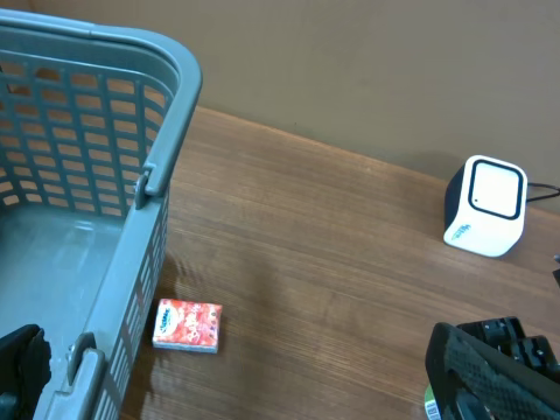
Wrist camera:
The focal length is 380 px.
The small red box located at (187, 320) lies roughly 351 mm from the fingertips.
The Euclidean distance from the gripper fingertips to the grey plastic lattice basket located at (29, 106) is 393 mm.
